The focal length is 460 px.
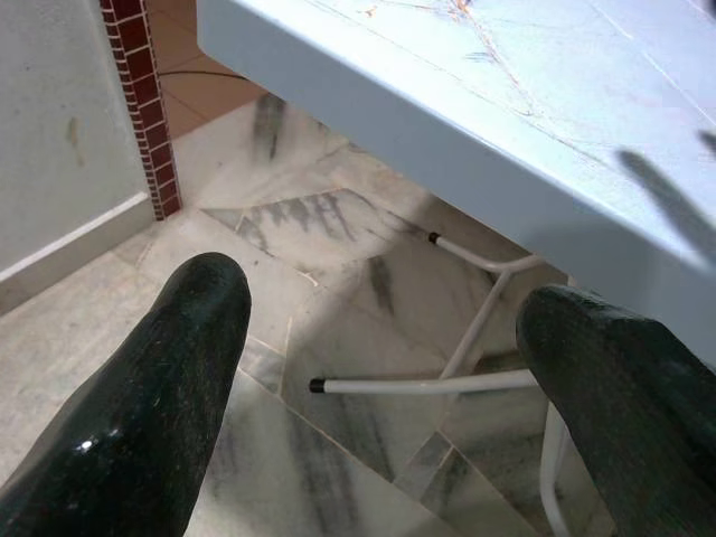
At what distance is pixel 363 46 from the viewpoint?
0.739ft

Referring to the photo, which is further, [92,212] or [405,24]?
[92,212]

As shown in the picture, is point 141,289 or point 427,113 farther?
point 141,289

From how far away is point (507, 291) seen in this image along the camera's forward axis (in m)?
1.06

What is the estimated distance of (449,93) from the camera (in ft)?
0.70

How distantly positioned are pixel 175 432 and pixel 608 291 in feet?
0.65

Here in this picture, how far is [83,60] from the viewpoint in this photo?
70.0cm

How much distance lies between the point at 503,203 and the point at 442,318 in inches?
31.51

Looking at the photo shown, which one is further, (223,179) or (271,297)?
(223,179)

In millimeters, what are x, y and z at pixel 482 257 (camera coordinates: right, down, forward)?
(279, -15, 1038)

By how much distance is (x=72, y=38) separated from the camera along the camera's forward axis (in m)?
0.67

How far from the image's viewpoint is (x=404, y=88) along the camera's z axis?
210 mm

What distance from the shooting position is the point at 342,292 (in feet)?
3.22

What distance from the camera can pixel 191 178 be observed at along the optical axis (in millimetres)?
1082

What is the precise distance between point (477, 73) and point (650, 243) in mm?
116

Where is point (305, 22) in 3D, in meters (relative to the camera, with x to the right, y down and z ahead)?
(-0.027, -0.121, 0.228)

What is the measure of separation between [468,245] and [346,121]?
934 mm

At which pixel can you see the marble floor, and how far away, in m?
(337, 337), 0.921 m
